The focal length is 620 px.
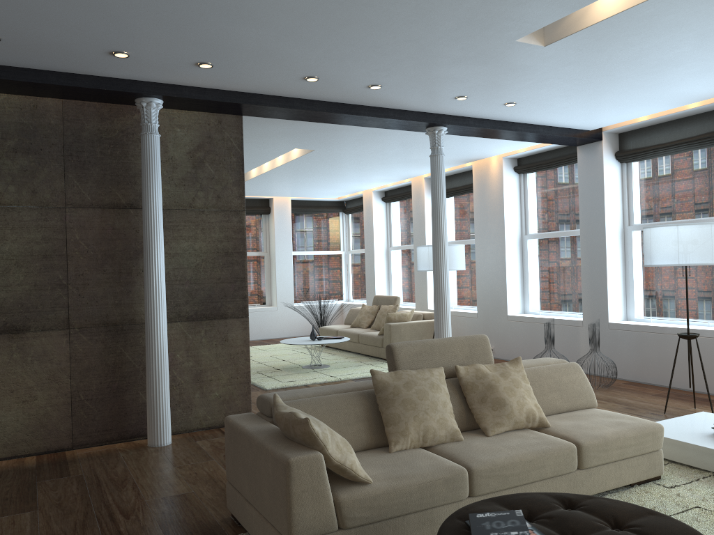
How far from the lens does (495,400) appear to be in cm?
381

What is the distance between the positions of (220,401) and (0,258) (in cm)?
219

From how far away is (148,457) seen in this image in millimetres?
4834

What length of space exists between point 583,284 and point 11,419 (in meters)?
6.41

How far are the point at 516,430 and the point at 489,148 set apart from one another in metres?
5.27

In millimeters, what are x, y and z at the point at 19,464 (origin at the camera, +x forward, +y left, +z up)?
(4760, 2595, -1516)

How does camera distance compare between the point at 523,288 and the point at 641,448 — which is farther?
the point at 523,288

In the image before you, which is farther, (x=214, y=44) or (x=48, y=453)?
(x=48, y=453)

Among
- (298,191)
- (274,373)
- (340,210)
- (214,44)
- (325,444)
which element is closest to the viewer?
(325,444)

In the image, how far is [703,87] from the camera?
225 inches

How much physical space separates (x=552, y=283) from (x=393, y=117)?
3948 mm

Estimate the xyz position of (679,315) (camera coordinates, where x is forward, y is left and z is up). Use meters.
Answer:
(7.05, -3.68, -0.54)

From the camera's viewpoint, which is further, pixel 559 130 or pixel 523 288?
pixel 523 288

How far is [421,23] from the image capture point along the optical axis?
4.00 m

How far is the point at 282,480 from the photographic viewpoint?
278 centimetres

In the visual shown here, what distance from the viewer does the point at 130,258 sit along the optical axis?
210 inches

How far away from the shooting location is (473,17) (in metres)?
3.94

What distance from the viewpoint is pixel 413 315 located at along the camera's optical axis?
980 centimetres

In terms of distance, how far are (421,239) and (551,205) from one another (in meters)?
2.78

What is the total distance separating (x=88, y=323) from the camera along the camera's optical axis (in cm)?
517

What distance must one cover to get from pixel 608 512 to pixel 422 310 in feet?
27.7

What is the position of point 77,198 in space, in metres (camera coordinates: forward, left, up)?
(5.15, 2.33, 0.57)

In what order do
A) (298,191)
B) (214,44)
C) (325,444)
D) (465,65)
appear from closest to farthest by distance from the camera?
(325,444)
(214,44)
(465,65)
(298,191)
